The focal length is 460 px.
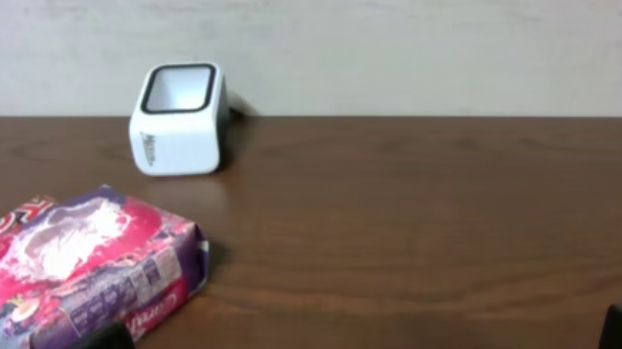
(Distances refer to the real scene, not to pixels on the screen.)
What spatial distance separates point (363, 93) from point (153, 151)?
0.265 metres

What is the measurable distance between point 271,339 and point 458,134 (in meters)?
0.352

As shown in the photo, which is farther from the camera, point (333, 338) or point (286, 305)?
point (286, 305)

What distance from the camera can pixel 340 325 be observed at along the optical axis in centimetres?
30.9

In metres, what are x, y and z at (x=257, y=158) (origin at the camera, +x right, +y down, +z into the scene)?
(-0.058, -0.017, 0.526)

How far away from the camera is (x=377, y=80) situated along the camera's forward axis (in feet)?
1.918

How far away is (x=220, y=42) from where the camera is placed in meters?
0.590

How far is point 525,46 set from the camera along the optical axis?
1.761 ft

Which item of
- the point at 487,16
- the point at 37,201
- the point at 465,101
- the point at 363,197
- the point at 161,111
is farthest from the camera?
the point at 465,101

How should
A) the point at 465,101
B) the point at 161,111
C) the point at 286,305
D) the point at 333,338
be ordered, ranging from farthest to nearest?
the point at 465,101 > the point at 161,111 > the point at 286,305 > the point at 333,338

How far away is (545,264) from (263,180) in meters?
0.278

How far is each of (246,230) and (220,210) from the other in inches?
1.72

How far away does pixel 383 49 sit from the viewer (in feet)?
1.849

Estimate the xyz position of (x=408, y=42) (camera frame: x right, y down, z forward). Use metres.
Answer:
(0.119, -0.160, 0.554)

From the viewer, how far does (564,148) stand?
0.500m

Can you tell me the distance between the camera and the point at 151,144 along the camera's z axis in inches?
18.78

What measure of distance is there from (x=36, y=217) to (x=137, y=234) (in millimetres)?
78

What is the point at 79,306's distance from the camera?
0.883ft

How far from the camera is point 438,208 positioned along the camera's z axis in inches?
16.43

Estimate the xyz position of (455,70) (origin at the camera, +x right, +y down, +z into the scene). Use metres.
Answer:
(0.180, -0.129, 0.564)

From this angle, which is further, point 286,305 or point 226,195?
point 226,195

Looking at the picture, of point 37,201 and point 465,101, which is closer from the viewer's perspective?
point 37,201

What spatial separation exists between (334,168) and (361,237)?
12.1 cm
